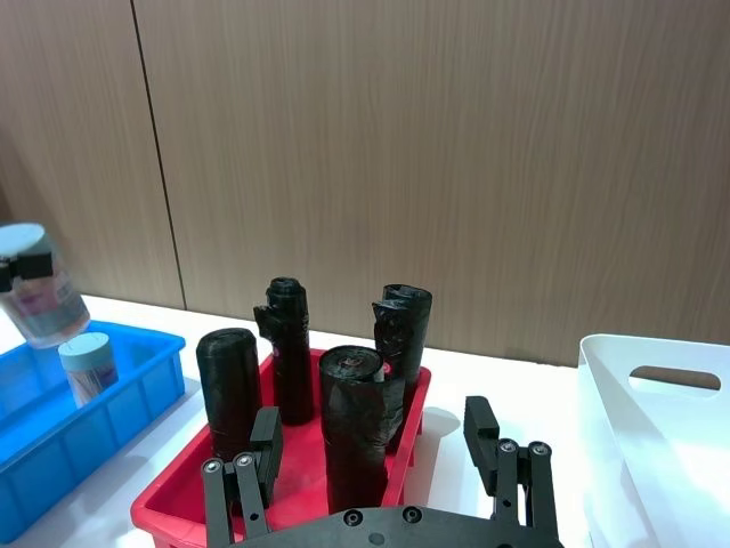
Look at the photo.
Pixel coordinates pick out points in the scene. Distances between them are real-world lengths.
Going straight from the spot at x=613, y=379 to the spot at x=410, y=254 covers 28.0 cm.
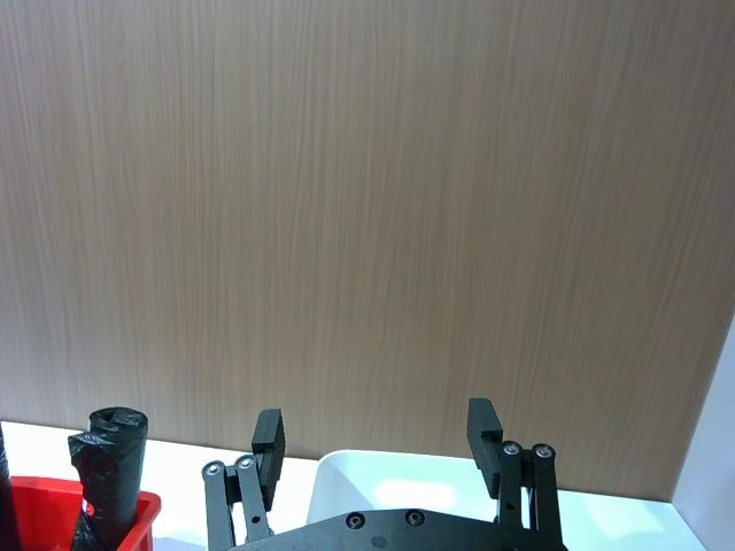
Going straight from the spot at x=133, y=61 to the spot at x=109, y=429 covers 36.6 cm.
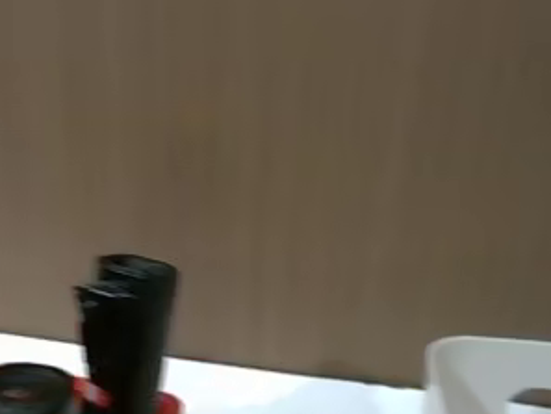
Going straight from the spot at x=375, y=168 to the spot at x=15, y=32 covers 28.8 cm.
